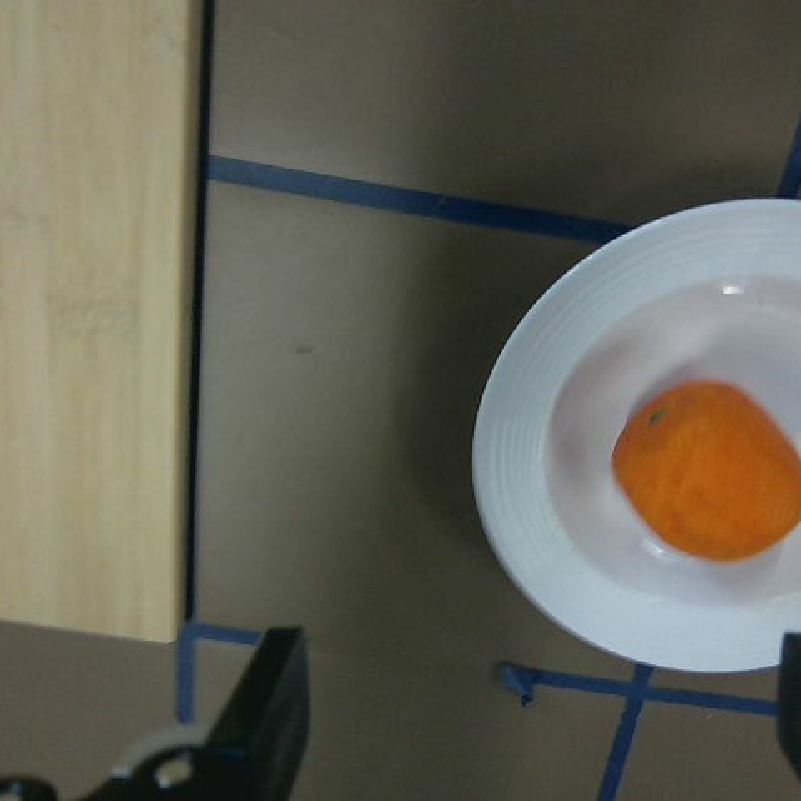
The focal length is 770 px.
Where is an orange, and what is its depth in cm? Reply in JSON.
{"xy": [705, 466], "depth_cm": 29.3}
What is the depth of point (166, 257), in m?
0.317
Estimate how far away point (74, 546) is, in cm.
36.6
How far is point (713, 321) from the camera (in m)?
0.320
